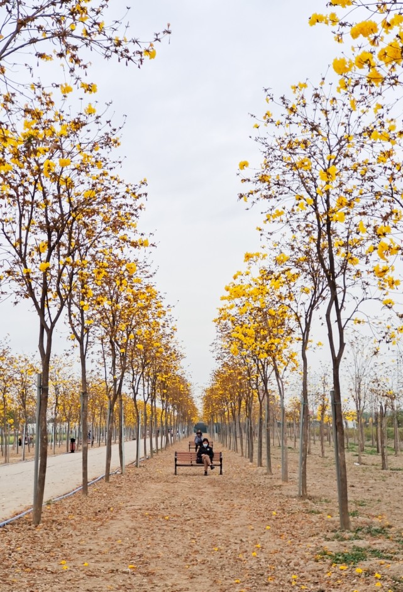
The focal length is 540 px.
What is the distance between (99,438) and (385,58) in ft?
162

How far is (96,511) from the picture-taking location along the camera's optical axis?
11062mm

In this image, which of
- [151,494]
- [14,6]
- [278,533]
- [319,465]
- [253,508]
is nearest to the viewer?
[14,6]

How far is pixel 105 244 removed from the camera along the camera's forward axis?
12.6m

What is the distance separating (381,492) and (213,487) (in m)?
4.62

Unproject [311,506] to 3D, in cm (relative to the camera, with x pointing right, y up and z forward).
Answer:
(232, -445, 1148)

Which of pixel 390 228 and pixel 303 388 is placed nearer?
pixel 390 228

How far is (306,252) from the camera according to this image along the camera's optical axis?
1137cm

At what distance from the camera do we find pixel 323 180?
7.83 metres

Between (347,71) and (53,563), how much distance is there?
6771 mm

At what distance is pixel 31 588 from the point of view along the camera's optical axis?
19.3ft

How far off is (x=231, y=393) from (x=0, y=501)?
2088 centimetres

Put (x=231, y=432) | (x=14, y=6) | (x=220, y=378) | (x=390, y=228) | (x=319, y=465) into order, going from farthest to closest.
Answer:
(x=231, y=432) > (x=220, y=378) > (x=319, y=465) > (x=390, y=228) > (x=14, y=6)

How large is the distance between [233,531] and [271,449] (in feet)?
95.3

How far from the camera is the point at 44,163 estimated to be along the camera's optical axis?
29.6 feet

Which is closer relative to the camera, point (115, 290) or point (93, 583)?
point (93, 583)

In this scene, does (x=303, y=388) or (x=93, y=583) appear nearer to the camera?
(x=93, y=583)

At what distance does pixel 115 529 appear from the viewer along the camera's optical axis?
9.34 meters

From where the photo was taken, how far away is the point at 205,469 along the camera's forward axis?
19.6 m

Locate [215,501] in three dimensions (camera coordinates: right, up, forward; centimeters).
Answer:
(34, -483, 1282)

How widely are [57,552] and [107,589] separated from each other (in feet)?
6.58

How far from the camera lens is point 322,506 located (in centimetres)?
1158

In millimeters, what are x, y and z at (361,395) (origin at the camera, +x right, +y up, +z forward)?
(8123, -5049, 27609)
